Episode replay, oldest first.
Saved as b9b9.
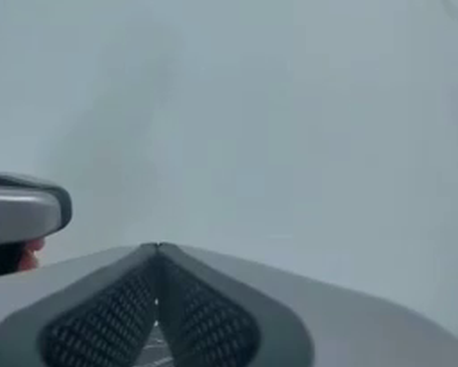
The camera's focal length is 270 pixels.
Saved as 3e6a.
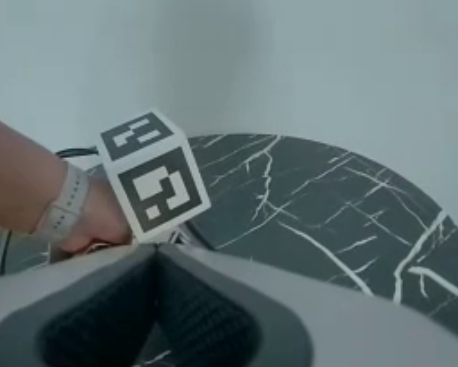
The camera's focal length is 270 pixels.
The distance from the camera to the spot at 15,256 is 0.400 meters.
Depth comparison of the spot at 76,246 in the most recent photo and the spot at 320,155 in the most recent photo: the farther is the spot at 320,155 in the most recent photo.
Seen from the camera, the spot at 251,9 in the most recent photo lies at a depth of 0.567 meters.
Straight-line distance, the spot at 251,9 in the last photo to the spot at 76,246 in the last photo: 0.615 meters.
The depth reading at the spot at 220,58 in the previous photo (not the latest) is 0.694 meters.
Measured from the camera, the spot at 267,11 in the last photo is 0.569 meters away.
